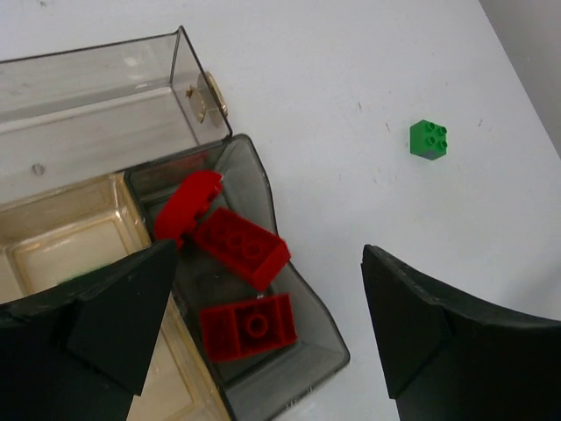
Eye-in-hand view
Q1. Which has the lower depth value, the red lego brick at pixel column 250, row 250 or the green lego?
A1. the red lego brick

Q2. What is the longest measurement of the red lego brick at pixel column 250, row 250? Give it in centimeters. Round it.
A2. roughly 6 cm

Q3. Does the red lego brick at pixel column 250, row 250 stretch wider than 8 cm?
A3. nope

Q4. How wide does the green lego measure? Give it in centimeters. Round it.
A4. roughly 4 cm

